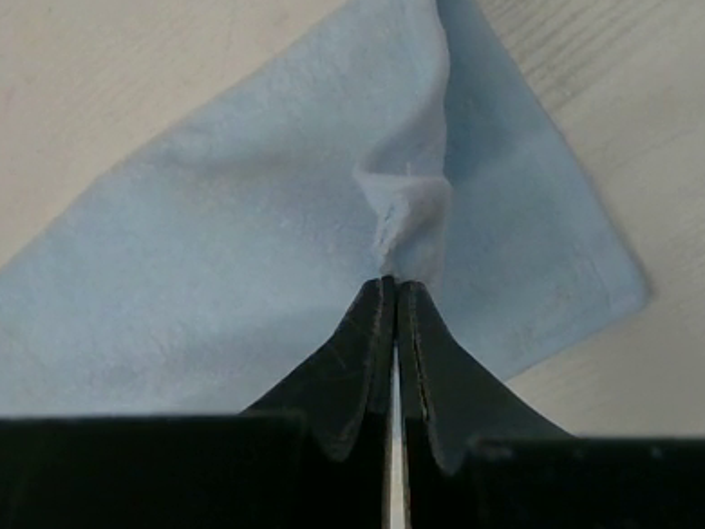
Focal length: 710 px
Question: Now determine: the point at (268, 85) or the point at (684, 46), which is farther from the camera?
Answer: The point at (268, 85).

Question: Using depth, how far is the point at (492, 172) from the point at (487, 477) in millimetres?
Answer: 228mm.

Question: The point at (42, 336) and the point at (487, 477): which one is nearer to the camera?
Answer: The point at (487, 477).

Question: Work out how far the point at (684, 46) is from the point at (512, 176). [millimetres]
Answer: 72mm.

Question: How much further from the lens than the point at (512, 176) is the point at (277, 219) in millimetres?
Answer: 38mm.

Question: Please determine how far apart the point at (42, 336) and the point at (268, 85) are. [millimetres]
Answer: 174mm.

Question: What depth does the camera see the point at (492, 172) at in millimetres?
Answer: 254mm.

